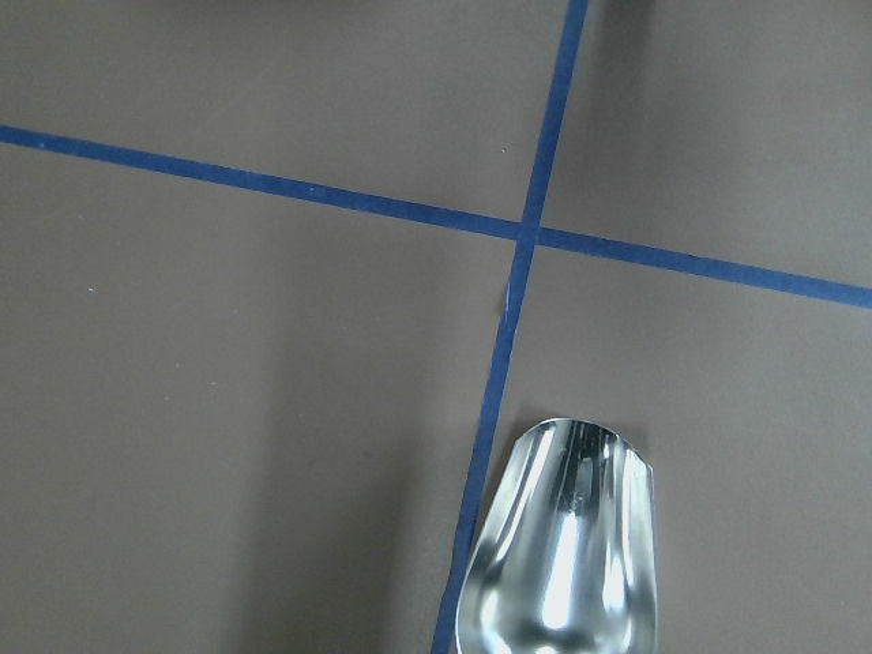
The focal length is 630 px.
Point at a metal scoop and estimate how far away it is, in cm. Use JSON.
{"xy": [559, 582], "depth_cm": 32.0}
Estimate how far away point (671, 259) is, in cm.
33.6
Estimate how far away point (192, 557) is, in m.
0.365
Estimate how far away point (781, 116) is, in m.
0.330
